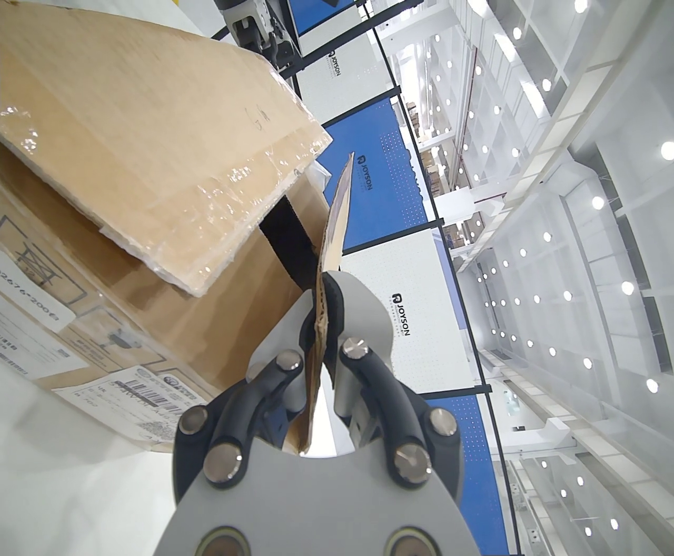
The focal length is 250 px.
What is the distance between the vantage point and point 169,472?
23.2 cm

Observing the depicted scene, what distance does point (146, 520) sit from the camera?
0.202 meters

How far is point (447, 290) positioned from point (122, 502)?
2387mm

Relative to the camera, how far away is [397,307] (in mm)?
2385

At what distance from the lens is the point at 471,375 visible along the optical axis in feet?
6.898

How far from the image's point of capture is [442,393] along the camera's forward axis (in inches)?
85.72

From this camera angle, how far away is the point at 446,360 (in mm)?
2190

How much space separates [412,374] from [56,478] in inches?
96.44

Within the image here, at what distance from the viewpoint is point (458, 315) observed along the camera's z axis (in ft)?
7.161

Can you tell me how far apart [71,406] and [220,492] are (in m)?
0.216

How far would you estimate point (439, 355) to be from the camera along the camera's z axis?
221.3 centimetres

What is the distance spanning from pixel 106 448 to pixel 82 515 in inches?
1.80

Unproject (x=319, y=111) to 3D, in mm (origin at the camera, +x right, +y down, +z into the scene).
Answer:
(-74, -1872, 2758)

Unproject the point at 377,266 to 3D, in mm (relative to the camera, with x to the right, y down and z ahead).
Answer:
(493, -116, 2447)

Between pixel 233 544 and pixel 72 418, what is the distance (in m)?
0.223

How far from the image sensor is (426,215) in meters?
2.151

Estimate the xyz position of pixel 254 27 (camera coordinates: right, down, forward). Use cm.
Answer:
(-9.6, -34.4, 31.9)
